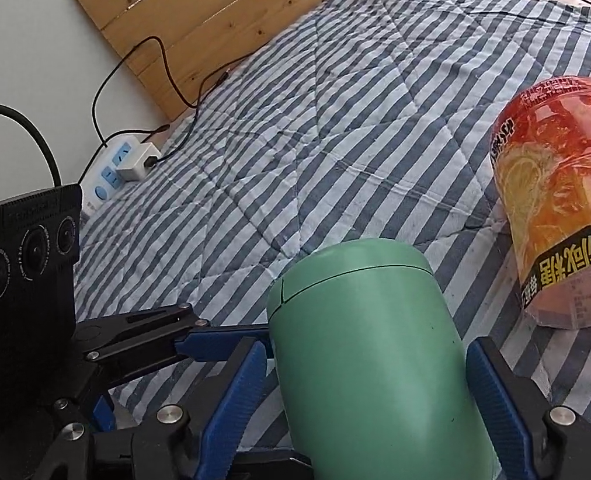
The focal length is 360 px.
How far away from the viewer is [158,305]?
0.893 ft

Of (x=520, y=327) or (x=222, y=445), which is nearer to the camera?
(x=222, y=445)

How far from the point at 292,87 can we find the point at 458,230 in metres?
0.252

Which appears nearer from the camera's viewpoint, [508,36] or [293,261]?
[293,261]

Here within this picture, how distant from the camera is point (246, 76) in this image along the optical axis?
0.429 metres

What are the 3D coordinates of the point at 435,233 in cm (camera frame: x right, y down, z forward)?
(8.0, -0.4, 19.5)

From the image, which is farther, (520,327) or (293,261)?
(293,261)

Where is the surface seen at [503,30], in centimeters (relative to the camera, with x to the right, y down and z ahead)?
(19.7, -21.7, 27.3)

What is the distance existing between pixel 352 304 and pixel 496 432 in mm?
62

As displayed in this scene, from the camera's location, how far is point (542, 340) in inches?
5.34

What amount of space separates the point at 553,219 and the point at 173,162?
0.374m

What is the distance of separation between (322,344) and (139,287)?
0.234m

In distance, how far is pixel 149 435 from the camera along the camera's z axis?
0.072m

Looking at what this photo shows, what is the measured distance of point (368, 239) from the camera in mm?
132

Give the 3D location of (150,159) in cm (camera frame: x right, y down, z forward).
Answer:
(-18.1, -9.8, 41.2)

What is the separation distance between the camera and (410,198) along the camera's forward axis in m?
0.215

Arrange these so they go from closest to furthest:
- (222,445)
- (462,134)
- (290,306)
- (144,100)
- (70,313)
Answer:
(222,445), (290,306), (70,313), (462,134), (144,100)

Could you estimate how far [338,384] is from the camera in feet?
0.347

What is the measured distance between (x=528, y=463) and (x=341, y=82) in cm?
33.3

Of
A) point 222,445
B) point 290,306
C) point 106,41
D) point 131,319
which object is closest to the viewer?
point 222,445

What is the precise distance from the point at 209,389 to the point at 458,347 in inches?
3.32

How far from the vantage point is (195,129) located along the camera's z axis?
16.20 inches

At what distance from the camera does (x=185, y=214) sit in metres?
0.318
